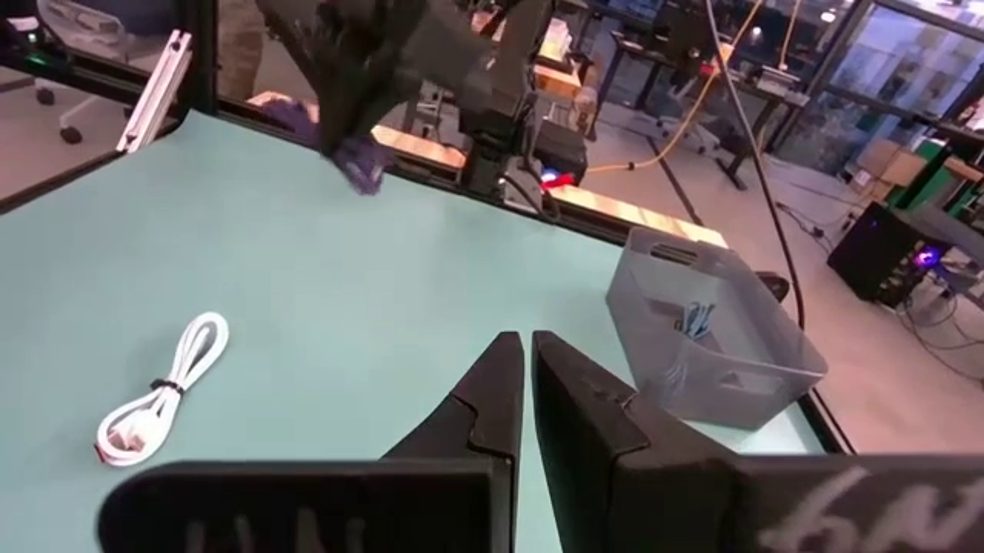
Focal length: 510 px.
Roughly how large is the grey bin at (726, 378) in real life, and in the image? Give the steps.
True size ≈ 21.2 cm
Opposite edges: (625, 246), (766, 422)
Size in pixels = √((766 − 625)² + (422 − 246)²) = 226 px
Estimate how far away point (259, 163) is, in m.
0.569
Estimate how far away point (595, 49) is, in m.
4.384
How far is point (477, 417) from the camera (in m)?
0.069
